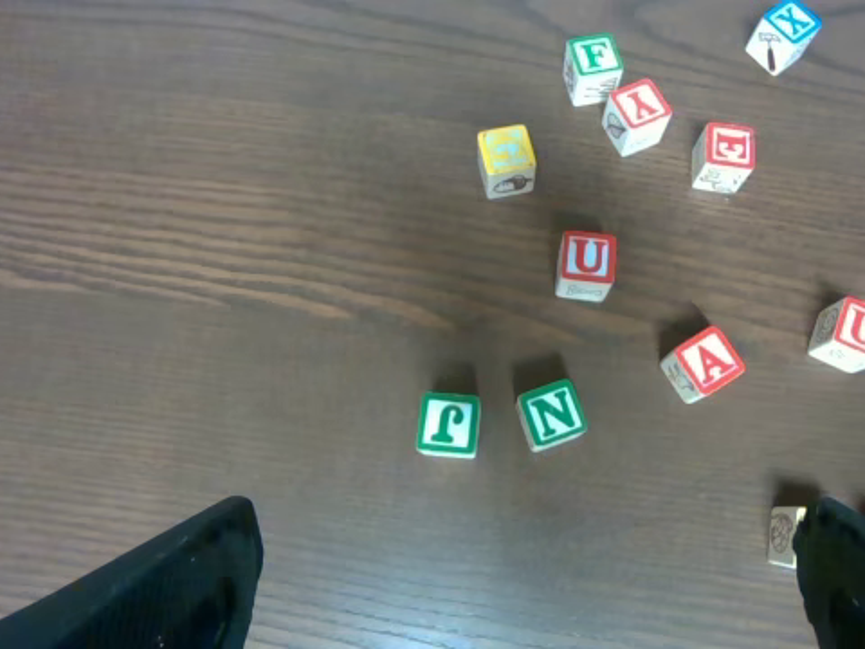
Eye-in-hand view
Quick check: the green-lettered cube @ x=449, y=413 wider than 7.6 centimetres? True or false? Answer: False.
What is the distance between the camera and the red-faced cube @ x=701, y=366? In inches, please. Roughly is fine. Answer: 12 inches.
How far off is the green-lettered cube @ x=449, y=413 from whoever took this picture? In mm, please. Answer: 302 millimetres.
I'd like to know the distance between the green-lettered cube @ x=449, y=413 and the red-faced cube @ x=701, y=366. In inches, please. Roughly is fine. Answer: 5 inches.
